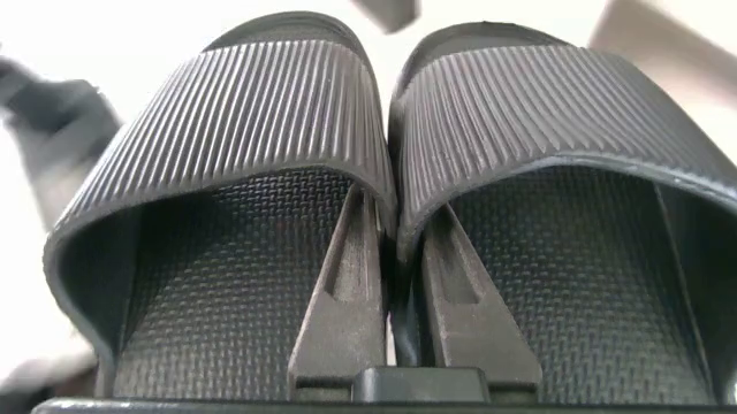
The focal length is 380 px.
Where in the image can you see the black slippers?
(265, 127)

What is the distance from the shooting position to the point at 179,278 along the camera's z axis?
118mm

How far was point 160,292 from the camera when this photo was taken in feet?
0.379
